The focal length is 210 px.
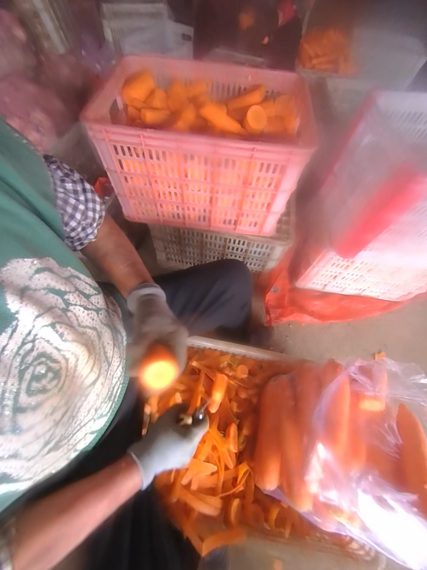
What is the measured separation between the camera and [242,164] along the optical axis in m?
0.47

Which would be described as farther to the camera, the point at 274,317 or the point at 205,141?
the point at 274,317

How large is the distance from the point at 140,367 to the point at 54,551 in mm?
231

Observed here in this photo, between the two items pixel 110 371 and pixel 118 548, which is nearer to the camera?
pixel 110 371

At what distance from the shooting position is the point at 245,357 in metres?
0.58

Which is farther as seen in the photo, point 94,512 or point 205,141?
point 205,141

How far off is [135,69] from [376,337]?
1162 mm

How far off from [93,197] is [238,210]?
389 millimetres

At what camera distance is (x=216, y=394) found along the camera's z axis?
517 mm

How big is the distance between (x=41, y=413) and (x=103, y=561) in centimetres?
31.8

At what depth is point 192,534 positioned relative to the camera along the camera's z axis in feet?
1.25

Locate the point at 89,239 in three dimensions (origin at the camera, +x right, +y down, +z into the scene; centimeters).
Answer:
(-18.5, -6.7, 32.0)

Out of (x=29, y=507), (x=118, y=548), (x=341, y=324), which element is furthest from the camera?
(x=341, y=324)

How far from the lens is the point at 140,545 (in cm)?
32.3

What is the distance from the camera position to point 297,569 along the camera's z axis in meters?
0.56

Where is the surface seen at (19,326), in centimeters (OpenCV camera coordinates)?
(-16.3, 3.4, 17.9)

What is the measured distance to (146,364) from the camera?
0.24 m

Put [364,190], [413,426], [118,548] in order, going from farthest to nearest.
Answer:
[364,190] → [413,426] → [118,548]

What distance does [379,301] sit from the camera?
2.824 feet

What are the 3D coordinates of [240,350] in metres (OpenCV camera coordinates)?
(0.068, 0.163, 0.534)

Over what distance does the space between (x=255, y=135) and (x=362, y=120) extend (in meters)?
0.28

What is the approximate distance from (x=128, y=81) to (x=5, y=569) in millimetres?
892

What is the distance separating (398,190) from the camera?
1.575ft
